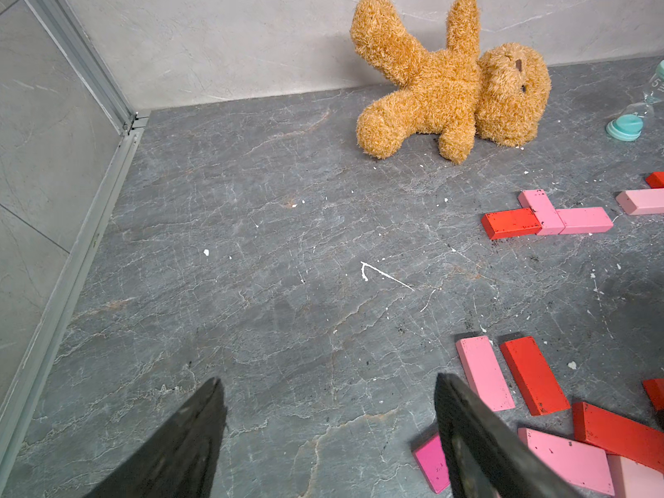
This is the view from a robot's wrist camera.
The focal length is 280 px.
(1) Is the light pink block at (x=532, y=199) positioned to the left or right of the gripper in this frame?
Solution: Right
(2) How far should I advance the hand so its fingertips are level with the light pink block at (x=532, y=199)? I need it in inches.
Solution: 11.1 inches
(3) Operator question: is the red block at (x=629, y=440) to the gripper's left in this view?
Solution: No
